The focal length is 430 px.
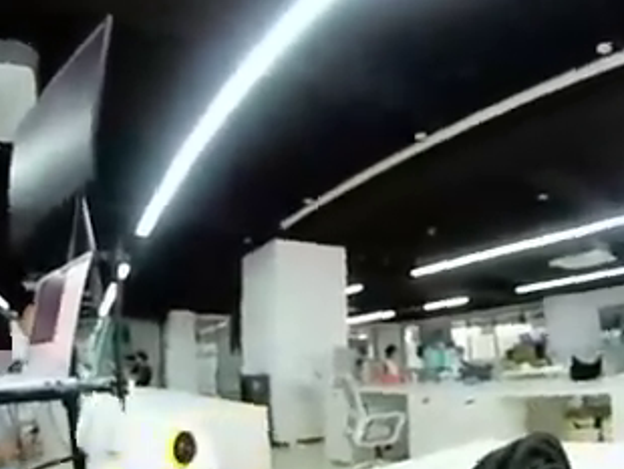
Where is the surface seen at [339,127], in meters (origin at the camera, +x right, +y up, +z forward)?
(0.191, 0.859, 3.358)

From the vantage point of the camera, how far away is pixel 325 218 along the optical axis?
4812mm

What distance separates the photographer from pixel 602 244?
4118mm

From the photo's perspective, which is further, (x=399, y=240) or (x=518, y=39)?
(x=399, y=240)

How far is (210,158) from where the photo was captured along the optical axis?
12.572ft

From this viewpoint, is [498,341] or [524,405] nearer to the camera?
[524,405]

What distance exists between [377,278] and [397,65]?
126.90 inches

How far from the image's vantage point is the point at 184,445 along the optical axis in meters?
0.238

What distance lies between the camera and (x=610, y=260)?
4067mm

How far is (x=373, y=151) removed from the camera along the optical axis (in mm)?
3602

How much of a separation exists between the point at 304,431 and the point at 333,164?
272.8 centimetres

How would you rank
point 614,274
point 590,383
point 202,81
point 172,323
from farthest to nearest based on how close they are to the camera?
point 172,323 → point 614,274 → point 202,81 → point 590,383

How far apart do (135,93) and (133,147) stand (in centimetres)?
71.9

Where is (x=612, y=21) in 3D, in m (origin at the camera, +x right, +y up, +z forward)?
(1.669, 1.396, 1.861)

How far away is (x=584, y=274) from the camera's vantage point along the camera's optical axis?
13.943ft

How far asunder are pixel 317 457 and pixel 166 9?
151.37 inches

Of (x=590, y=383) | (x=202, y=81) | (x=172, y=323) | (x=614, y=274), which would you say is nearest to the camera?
(x=590, y=383)

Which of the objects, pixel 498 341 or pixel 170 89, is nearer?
pixel 170 89

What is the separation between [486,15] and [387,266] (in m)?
3.694

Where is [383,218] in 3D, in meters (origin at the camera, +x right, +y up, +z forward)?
(0.787, 0.183, 4.697)

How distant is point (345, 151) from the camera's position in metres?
3.626

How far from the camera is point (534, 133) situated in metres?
2.996

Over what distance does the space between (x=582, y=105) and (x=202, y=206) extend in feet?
12.468
